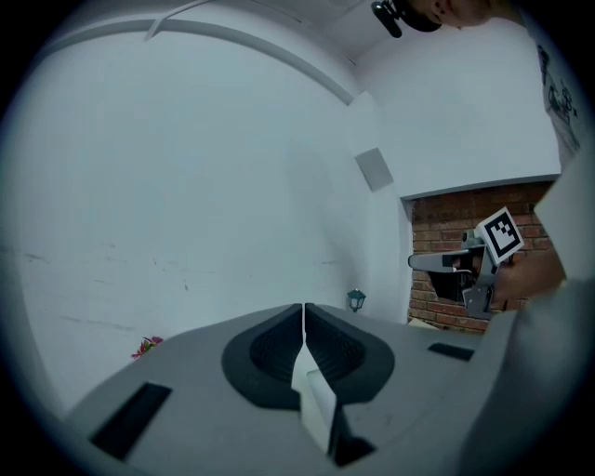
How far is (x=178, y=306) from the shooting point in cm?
25.8

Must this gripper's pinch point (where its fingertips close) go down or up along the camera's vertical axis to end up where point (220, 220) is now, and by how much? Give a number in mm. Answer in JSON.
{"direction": "up", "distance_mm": 94}

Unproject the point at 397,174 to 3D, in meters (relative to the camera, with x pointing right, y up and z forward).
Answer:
(0.562, 0.357, 0.672)

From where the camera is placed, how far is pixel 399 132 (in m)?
0.64

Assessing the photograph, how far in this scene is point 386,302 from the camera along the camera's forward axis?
0.65 meters

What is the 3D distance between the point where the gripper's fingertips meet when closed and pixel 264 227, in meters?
0.33

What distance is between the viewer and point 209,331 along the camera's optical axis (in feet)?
0.20

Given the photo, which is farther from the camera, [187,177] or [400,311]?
[400,311]

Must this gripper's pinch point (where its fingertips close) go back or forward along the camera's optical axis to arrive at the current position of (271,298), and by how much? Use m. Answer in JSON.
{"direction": "forward", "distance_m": 0.289}

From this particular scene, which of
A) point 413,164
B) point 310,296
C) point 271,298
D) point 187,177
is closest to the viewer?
point 187,177

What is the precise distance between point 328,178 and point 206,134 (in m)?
0.48

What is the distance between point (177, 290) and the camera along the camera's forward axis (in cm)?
26.1

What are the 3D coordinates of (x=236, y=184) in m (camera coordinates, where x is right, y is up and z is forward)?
(-0.177, 0.146, 0.362)

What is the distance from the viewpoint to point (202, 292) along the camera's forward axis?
29.5 centimetres

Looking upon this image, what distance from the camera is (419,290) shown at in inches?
25.50

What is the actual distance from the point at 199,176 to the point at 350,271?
2.184ft

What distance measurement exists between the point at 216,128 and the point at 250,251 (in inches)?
15.21

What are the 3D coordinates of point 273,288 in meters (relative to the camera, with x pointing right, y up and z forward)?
(-0.078, -0.159, 0.406)

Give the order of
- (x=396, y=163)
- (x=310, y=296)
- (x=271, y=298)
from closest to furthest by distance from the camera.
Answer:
(x=271, y=298), (x=310, y=296), (x=396, y=163)

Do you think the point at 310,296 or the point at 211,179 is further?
the point at 310,296

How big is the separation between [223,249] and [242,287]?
0.12 meters

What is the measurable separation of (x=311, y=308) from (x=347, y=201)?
621 mm

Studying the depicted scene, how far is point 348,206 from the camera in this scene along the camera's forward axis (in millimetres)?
636

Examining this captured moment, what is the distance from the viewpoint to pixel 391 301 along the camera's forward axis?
0.62 metres

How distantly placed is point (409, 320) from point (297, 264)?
32.95 inches

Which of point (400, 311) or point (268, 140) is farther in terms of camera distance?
point (400, 311)

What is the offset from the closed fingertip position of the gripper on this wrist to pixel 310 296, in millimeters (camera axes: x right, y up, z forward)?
(33, -163, 372)
